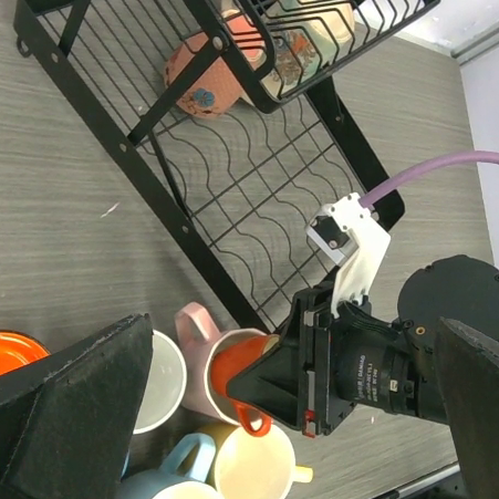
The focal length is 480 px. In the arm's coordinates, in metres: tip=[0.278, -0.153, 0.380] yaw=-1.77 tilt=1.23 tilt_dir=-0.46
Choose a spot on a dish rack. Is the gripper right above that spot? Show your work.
Dish rack: pixel (236, 174)
Where the gripper would land: (60, 375)
Offset right in the picture ≈ 0.152 m
Offset up in the picture ≈ 0.233 m
Picture right, in the arm's axes = (cos(yaw), sin(yaw)) = (cos(-1.77), sin(-1.77)) = (-0.198, -0.980)
Picture up, in the arm's axes = (-sin(yaw), cos(yaw)) = (0.980, -0.198)
Move = offset right × picture right + offset up × picture up = 0.152 × (-0.198, -0.980) + 0.233 × (0.980, -0.198) = (0.198, -0.195) m
New position = tip + move = (0.278, -0.153) + (0.198, -0.195) = (0.476, -0.348) m
Length of the move = √(0.198² + (-0.195)²) = 0.278 m
Lined up (within 0.02 m)? 0.278 ≥ 0.02, so no
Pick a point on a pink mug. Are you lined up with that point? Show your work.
Pink mug: pixel (204, 340)
Where the gripper would land: (60, 375)
Offset right in the picture ≈ 0.098 m
Offset up in the picture ≈ 0.031 m
Picture right, in the arm's axes = (cos(yaw), sin(yaw)) = (cos(-1.77), sin(-1.77)) = (-0.198, -0.980)
Picture up, in the arm's axes = (-sin(yaw), cos(yaw)) = (0.980, -0.198)
Move = offset right × picture right + offset up × picture up = 0.098 × (-0.198, -0.980) + 0.031 × (0.980, -0.198) = (0.011, -0.102) m
New position = tip + move = (0.278, -0.153) + (0.011, -0.102) = (0.289, -0.255) m
Length of the move = √(0.011² + (-0.102)²) = 0.103 m
Lined up (within 0.02 m)? 0.103 ≥ 0.02, so no
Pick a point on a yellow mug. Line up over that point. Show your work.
Yellow mug: pixel (256, 472)
Where the gripper would land: (60, 375)
Offset right in the picture ≈ 0.153 m
Offset up in the picture ≈ -0.083 m
Picture right, in the arm's axes = (cos(yaw), sin(yaw)) = (cos(-1.77), sin(-1.77)) = (-0.198, -0.980)
Picture up, in the arm's axes = (-sin(yaw), cos(yaw)) = (0.980, -0.198)
Move = offset right × picture right + offset up × picture up = 0.153 × (-0.198, -0.980) + (-0.083) × (0.980, -0.198) = (-0.112, -0.134) m
New position = tip + move = (0.278, -0.153) + (-0.112, -0.134) = (0.166, -0.287) m
Length of the move = √((-0.112)² + (-0.134)²) = 0.175 m
Lined up already (within 0.02 m)? 0.175 ≥ 0.02, so no
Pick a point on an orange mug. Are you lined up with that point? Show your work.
Orange mug: pixel (232, 360)
Where the gripper would land: (60, 375)
Offset right in the picture ≈ 0.109 m
Offset up in the picture ≈ 0.012 m
Picture right, in the arm's axes = (cos(yaw), sin(yaw)) = (cos(-1.77), sin(-1.77)) = (-0.198, -0.980)
Picture up, in the arm's axes = (-sin(yaw), cos(yaw)) = (0.980, -0.198)
Move = offset right × picture right + offset up × picture up = 0.109 × (-0.198, -0.980) + 0.012 × (0.980, -0.198) = (-0.010, -0.109) m
New position = tip + move = (0.278, -0.153) + (-0.010, -0.109) = (0.268, -0.262) m
Length of the move = √((-0.010)² + (-0.109)²) = 0.109 m
Lined up (within 0.02 m)? 0.109 ≥ 0.02, so no
